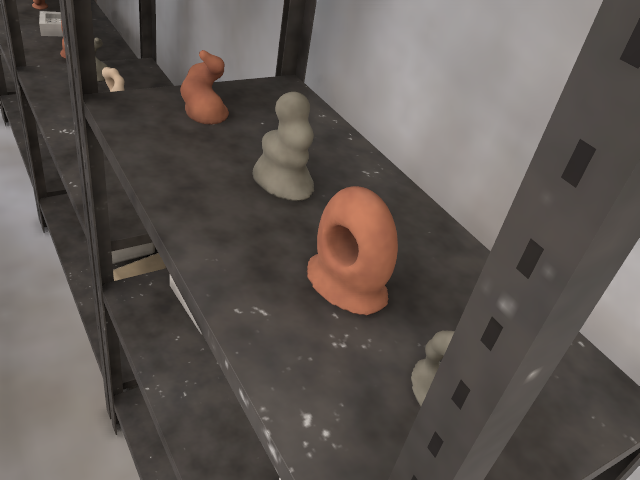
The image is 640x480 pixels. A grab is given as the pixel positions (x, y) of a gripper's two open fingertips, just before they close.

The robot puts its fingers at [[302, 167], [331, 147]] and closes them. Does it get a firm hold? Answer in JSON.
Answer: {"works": false, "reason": "misses"}

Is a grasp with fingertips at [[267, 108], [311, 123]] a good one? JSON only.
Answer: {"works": true}

